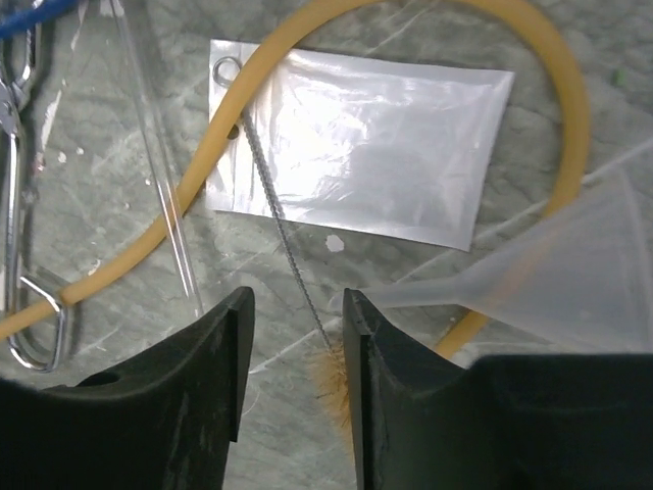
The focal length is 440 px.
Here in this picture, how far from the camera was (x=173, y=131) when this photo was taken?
6.28 inches

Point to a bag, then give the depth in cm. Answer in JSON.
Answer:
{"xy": [385, 133], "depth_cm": 14.7}

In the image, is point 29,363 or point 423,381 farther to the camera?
point 29,363

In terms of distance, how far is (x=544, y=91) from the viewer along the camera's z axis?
14.0 centimetres

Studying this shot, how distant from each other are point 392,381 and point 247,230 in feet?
0.37

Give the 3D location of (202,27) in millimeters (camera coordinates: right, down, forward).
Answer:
(-41, -72, 145)

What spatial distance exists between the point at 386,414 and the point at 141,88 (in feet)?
0.47

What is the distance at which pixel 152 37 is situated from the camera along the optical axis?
0.485 ft

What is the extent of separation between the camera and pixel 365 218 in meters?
0.16

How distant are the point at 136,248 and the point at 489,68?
0.15 m

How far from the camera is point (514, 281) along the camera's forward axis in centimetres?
16.5

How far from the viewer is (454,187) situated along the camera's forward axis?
150 millimetres

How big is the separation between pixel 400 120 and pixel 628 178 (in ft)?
0.25

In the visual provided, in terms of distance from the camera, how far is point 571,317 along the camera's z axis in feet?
0.55

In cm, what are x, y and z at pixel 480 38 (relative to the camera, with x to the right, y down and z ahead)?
(4.7, -6.4, 13.6)

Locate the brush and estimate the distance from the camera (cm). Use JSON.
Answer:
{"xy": [281, 230], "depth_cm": 16.9}

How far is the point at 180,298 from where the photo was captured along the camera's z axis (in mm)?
188

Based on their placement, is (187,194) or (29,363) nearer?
(187,194)

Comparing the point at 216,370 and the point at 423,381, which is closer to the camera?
the point at 423,381
